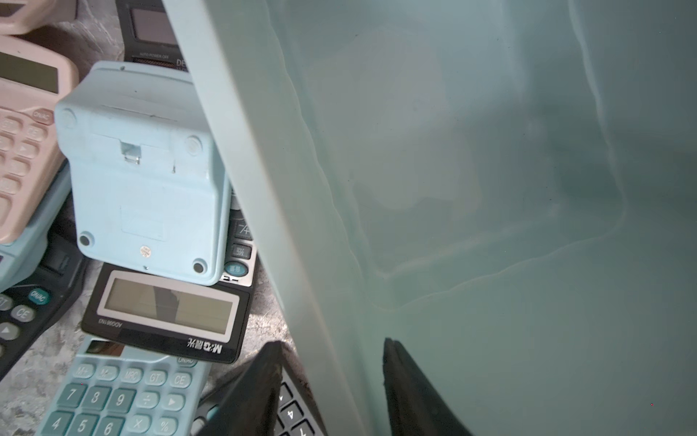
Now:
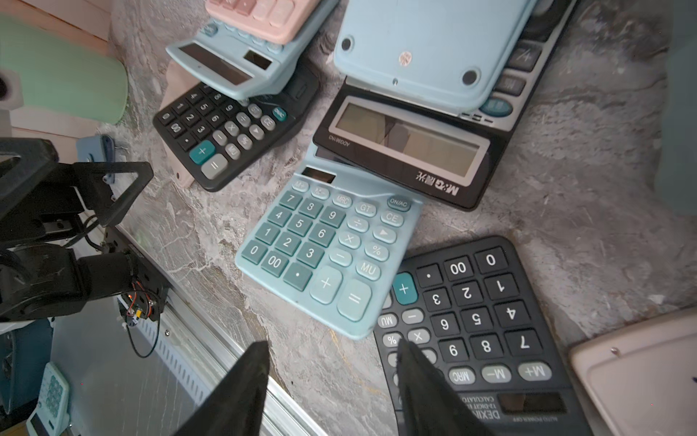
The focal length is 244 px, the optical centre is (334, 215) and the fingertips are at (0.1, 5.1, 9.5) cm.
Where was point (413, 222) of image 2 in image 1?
[200, 376]
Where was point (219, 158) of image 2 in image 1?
out of view
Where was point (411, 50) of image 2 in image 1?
[147, 245]
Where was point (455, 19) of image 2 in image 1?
[173, 224]
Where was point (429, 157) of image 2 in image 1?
[196, 322]
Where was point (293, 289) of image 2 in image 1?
out of view
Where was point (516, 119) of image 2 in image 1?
[253, 277]
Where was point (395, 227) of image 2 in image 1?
[183, 390]
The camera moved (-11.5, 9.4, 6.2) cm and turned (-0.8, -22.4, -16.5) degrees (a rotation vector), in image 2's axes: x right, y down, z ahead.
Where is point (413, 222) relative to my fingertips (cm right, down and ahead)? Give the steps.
Match in image 1: (200, 376)
Lens distortion: small
Without the rotation = (200, 376) rotated by (0.8, 22.4, 16.5) degrees = (274, 323)
Parallax in x = 274 - 413 = -139 px
Pixels from centre = 274 - 334 = -60 px
Depth = (focal length * move right - pixels from centre * move ahead) / parallax = (244 * (-11.5) - (-60) * 6.2) / (-139) = (-2806 - (-372)) / (-139) = -2434 / (-139) = 17.5 cm
Right of the camera = (x - centre x) * depth / focal length = (413 - 334) * 17.5 / 244 = 5.7 cm
Down from the camera = (y - centre y) * depth / focal length = (222 - 215) * 17.5 / 244 = 0.5 cm
From the fingertips = (right, down, depth) - fingertips = (5.7, 0.5, 17.5) - (0.1, 5.1, 9.5) = (5.6, -4.6, 8.0) cm
Would the fingertips close on that exact spot? no
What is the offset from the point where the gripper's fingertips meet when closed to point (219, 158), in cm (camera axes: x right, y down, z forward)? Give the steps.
Match in image 1: out of view, so can't triangulate
Depth by eye ~ 22.5 cm
Right of the camera ~ -10.6 cm
Down from the camera ~ -4.9 cm
From the fingertips = (right, down, depth) - fingertips = (-10.6, -4.9, 22.5) - (0.1, 5.1, 9.5) = (-10.7, -10.0, 13.0) cm
Would the fingertips close on that exact spot? no
